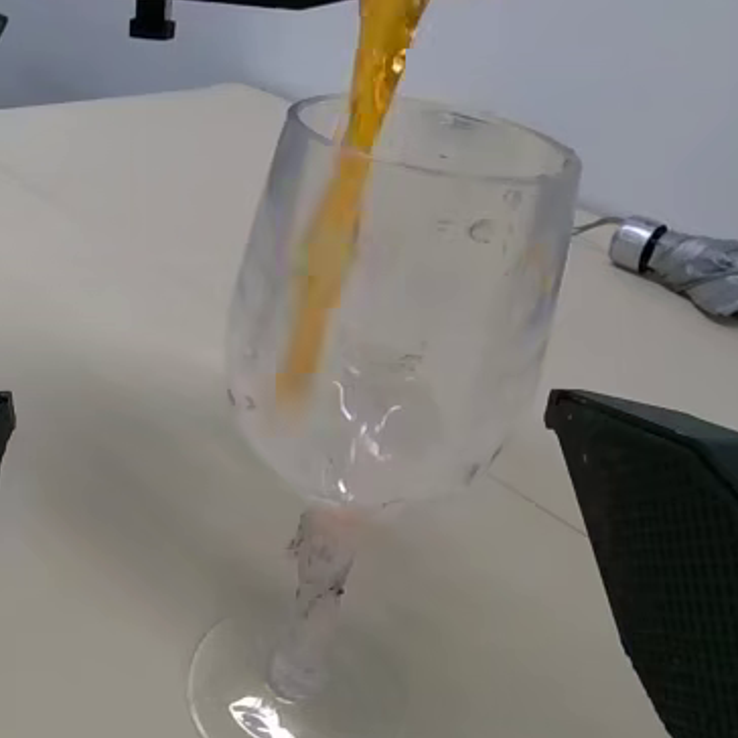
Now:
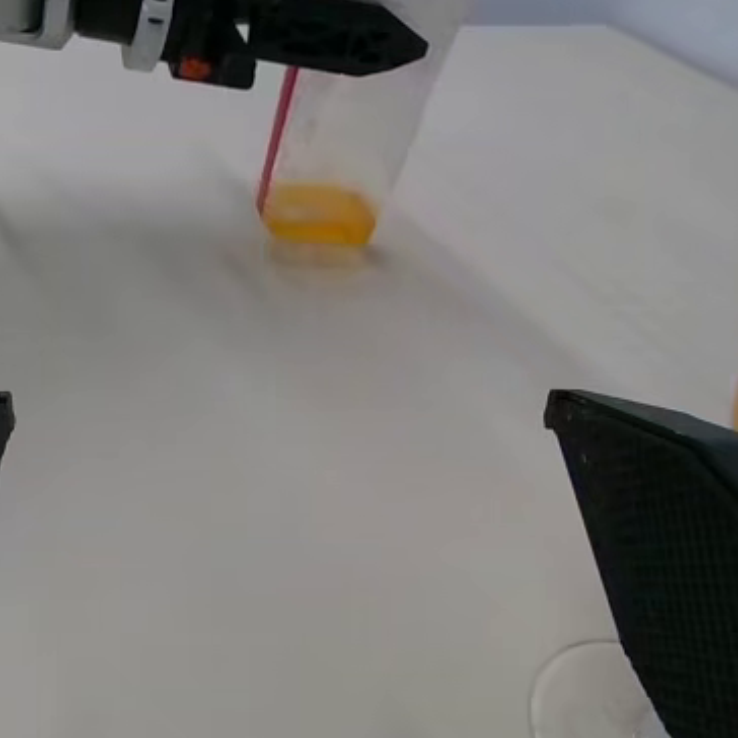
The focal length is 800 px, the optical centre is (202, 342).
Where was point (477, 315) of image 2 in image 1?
[131, 353]
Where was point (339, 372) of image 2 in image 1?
hidden
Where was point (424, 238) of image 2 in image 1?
[80, 293]
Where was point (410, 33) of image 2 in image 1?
moved
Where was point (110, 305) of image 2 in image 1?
out of view
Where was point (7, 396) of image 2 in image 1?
on the gripper
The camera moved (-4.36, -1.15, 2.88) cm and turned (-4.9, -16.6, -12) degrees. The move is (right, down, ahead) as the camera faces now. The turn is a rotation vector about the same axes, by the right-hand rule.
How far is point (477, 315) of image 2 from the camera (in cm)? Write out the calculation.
In image 1: (131, 353)
Lens distortion: small
Without the rotation = (131, 353) rotated by (4.9, 16.6, 12) degrees = (370, 293)
Parallax in x = 370 − 477 = -107 px
Pixels from centre = 370 − 202 = 168 px
Depth = (focal length × move right − pixels from centre × move ahead) / parallax = (800 × (-4.36) − 168 × 2.88) / (-107) = (-3488 − 483.84) / (-107) = -3971.84 / (-107) = 37.1 cm
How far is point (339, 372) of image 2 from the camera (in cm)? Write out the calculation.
In image 1: hidden, so can't triangulate
Estimated depth ≈ 32.4 cm
